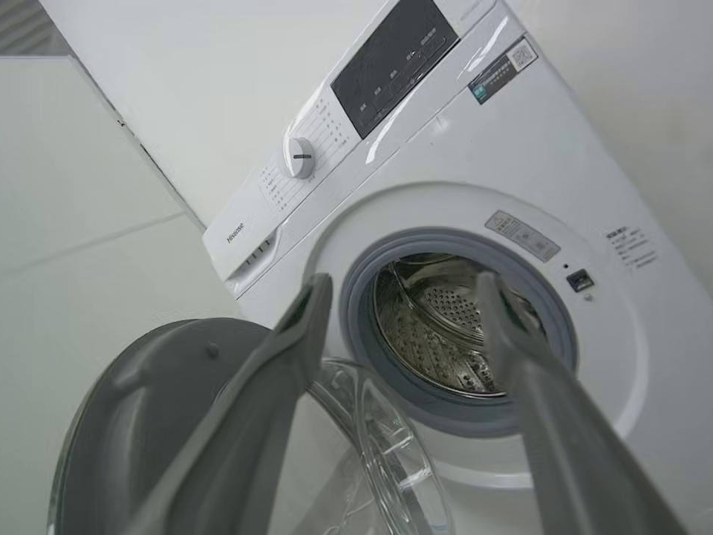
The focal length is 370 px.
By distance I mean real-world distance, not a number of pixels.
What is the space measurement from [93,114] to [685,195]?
206.6cm

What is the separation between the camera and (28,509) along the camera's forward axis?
0.876 m

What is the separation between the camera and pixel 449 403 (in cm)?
60.3

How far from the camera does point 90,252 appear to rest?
4.266 feet

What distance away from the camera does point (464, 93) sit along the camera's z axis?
363mm

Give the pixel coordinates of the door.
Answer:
(141, 402)

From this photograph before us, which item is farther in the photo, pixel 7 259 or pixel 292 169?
pixel 7 259

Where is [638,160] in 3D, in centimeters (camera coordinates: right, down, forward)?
(65.9, -25.1, 78.1)

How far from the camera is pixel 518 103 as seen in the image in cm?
33.9

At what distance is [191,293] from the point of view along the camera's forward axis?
1432 mm

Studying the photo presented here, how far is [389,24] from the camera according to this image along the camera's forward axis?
0.387 m

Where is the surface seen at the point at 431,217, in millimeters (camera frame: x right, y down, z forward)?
(93, -63, 450)

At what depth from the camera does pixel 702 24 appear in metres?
0.623

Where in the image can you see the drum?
[437, 328]

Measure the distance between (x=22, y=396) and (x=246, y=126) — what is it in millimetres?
1002

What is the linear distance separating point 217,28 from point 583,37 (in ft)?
3.577

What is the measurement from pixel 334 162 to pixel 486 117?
0.660 feet

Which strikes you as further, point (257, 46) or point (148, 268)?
point (148, 268)

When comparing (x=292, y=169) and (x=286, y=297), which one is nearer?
(x=292, y=169)
